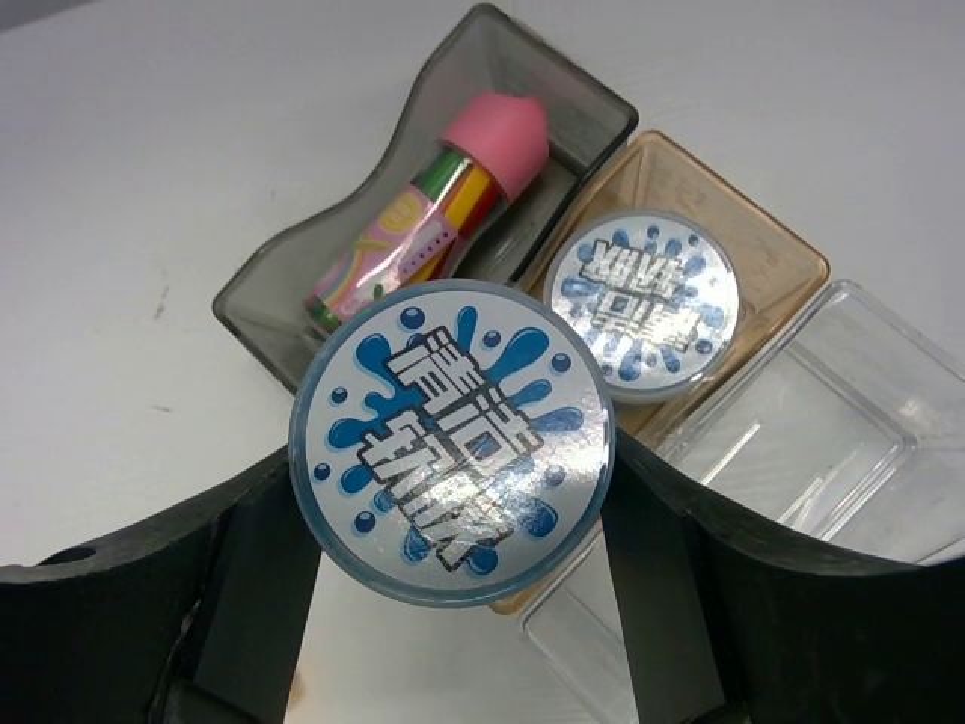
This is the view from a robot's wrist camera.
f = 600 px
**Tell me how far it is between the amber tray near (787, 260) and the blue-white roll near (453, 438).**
14.6 cm

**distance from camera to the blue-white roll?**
10.8 cm

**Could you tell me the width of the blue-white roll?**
5.9 cm

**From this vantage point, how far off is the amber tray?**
19.6 cm

